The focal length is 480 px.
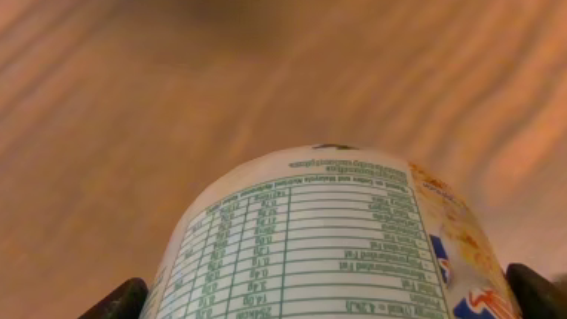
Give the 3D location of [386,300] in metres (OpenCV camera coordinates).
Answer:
(0.014, 0.019, 0.064)

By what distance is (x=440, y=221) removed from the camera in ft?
0.26

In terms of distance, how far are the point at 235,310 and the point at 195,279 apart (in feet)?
0.04

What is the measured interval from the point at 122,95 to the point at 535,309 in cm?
21.0

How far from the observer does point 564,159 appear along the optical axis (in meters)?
0.23

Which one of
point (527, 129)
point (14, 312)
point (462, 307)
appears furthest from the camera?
point (14, 312)

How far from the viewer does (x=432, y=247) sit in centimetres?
7.4

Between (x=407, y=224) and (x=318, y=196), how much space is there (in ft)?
0.05

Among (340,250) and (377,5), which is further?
(377,5)

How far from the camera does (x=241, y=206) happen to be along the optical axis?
0.08m

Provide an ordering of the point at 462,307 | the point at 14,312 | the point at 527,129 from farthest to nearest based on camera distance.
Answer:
the point at 14,312, the point at 527,129, the point at 462,307

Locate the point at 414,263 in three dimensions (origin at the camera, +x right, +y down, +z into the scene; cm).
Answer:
(1.9, 1.5, 6.9)

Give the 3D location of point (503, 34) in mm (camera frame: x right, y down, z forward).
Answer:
(108, -61, 226)

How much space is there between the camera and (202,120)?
0.780ft

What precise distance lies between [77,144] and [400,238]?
0.680 feet

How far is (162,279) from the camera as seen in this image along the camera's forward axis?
0.09 metres

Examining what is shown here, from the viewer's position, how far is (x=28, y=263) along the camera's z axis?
0.808ft

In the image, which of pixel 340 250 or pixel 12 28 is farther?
pixel 12 28

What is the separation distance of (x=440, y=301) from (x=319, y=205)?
0.02 m

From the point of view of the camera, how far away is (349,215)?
7.5 centimetres

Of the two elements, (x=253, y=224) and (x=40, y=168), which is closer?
(x=253, y=224)

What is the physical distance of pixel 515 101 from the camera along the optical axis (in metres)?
0.23
